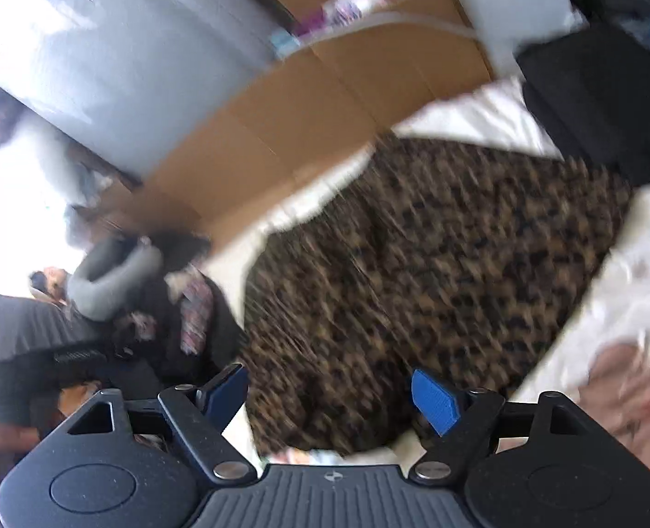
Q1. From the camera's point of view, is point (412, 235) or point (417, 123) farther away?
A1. point (417, 123)

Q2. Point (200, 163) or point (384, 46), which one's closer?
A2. point (384, 46)

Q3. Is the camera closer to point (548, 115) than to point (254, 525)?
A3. No

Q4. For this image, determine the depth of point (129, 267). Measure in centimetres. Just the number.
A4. 71.1

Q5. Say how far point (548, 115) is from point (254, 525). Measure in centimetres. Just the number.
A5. 50.6

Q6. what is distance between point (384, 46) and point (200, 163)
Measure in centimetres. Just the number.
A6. 45.3

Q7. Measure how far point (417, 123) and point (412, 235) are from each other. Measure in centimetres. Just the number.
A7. 21.5

